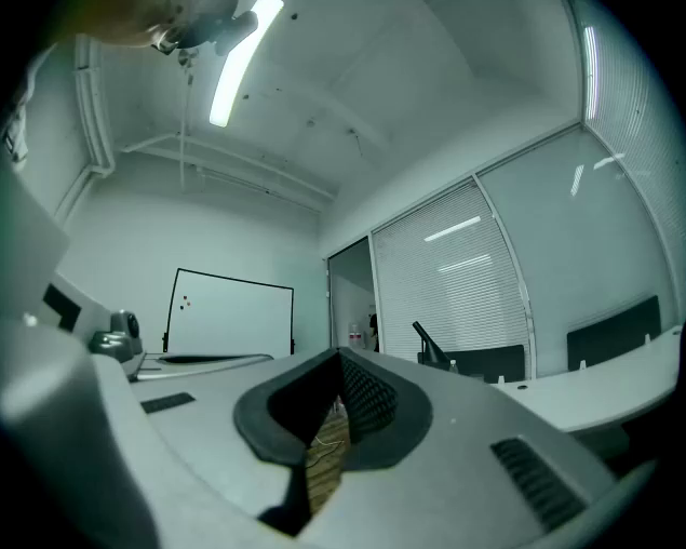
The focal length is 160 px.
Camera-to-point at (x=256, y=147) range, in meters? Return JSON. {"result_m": 1.79}
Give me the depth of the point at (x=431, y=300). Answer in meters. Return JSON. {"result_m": 1.26}
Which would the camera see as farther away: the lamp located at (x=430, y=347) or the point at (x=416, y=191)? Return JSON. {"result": "point at (x=416, y=191)"}
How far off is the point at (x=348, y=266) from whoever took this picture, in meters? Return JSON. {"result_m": 3.17}
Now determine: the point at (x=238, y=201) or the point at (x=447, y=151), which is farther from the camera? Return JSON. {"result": "point at (x=238, y=201)"}
